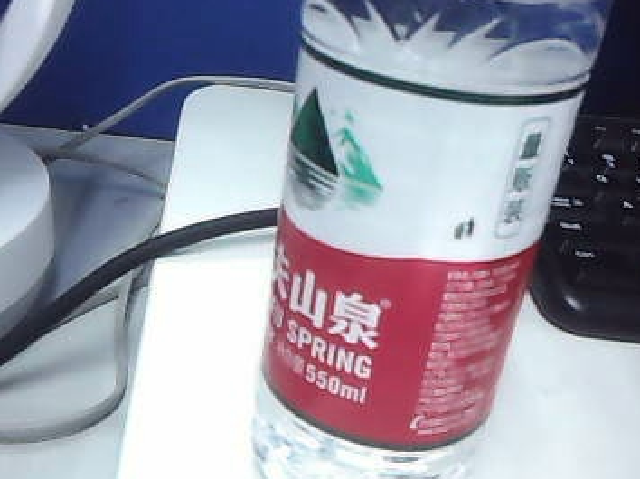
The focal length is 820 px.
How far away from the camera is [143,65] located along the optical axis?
1.578 feet

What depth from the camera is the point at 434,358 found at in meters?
0.161

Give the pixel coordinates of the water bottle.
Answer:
(431, 154)

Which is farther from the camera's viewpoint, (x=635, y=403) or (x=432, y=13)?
(x=635, y=403)

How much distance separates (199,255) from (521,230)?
15.4 cm

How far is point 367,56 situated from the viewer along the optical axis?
5.40 inches

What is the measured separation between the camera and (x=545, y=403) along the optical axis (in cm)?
24.8

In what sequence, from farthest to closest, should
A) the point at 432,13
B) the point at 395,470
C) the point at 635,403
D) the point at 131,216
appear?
the point at 131,216 → the point at 635,403 → the point at 395,470 → the point at 432,13

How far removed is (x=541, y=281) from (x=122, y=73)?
0.291 metres

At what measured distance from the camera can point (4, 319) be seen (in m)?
0.287

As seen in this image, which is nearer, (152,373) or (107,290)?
(152,373)

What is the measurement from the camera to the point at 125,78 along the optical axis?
19.07 inches

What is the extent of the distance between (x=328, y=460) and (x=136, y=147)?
32.3 cm

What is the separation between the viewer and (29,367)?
0.944ft

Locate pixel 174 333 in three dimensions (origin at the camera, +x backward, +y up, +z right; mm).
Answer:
(-245, -28, -44)

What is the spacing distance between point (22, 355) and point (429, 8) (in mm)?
218

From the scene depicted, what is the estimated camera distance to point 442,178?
0.142 meters

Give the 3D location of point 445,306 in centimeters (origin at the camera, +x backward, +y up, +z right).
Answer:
(-15.5, -1.2, 2.3)
